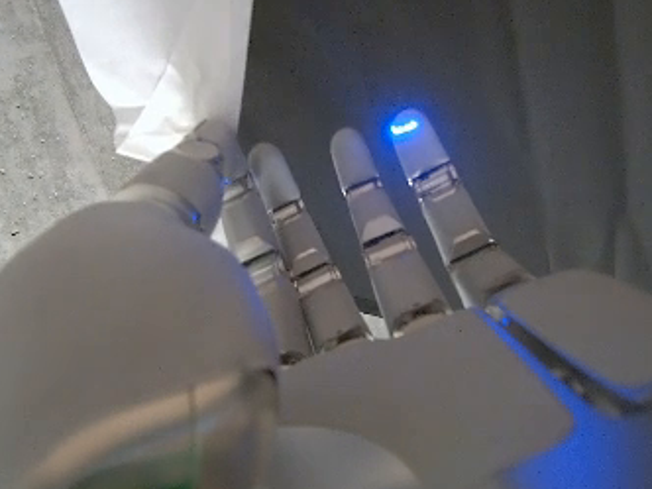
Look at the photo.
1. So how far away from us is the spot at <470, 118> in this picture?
53.7 cm
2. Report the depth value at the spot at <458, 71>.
51.9 cm
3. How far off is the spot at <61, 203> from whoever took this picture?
73.6 cm
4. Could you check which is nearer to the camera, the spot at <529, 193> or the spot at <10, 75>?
the spot at <529, 193>
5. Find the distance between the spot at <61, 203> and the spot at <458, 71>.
66.9 cm
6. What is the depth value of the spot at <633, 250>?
49.4 cm
